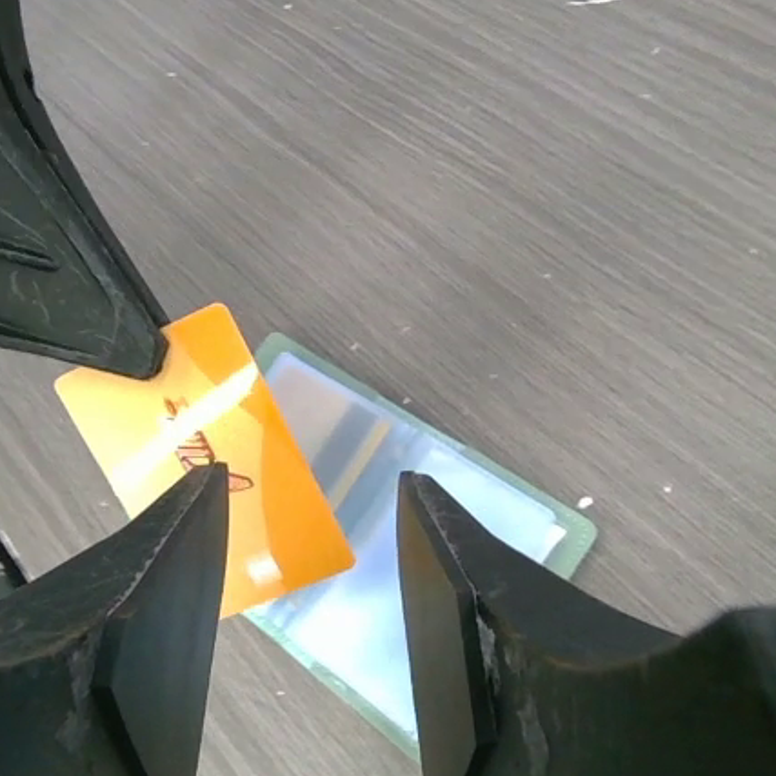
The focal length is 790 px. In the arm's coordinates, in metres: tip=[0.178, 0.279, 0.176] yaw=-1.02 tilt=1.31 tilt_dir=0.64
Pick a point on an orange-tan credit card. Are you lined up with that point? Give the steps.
Orange-tan credit card: pixel (195, 417)
Where the gripper would land if it went straight down: (447, 609)
Error right in the image: about -0.045 m
Error up in the image: about 0.036 m
Image right, in the arm's axes = (cos(yaw), sin(yaw)) = (cos(-1.02), sin(-1.02)) = (0.523, -0.852)
Image up, in the arm's axes = (-sin(yaw), cos(yaw)) = (0.852, 0.523)
Move = error right * image right + error up * image up = -0.045 * (0.523, -0.852) + 0.036 * (0.852, 0.523) = (0.007, 0.057) m
Goal = tip + move = (0.178, 0.279) + (0.007, 0.057) = (0.185, 0.336) m
Distance to move = sqrt(0.007^2 + 0.057^2) = 0.057 m
Lined up (within 0.02 m)? 0.057 >= 0.02, so no
